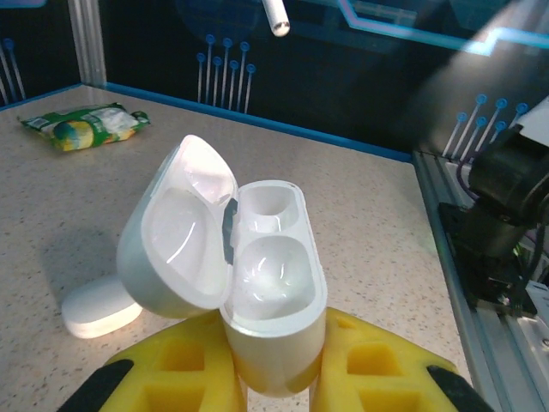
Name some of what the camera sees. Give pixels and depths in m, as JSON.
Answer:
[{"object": "open charging case", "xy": [279, 342], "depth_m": 0.057}, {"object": "empty socket", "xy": [270, 279], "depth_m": 0.070}]

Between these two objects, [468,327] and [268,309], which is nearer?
[268,309]

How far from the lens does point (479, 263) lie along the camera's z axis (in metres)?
0.39

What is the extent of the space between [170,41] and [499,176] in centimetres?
65.2

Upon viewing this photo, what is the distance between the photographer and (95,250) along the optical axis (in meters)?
0.33

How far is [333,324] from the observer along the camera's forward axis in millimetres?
75

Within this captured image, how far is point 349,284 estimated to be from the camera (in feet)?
1.14

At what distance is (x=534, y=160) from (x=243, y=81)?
1.778 ft

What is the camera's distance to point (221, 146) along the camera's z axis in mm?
570

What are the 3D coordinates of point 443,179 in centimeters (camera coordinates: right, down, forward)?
(30.3, -4.6, 59.7)

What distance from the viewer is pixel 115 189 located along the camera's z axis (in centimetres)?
41.9

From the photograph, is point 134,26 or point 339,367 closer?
point 339,367

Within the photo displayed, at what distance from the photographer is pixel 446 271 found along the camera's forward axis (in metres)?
0.39

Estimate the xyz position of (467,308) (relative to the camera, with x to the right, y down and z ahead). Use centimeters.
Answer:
(20.2, 10.8, 34.6)

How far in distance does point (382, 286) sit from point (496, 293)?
126 millimetres

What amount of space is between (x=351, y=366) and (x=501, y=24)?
695mm

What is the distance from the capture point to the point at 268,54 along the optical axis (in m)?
0.66

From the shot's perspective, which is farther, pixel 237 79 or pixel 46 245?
pixel 237 79
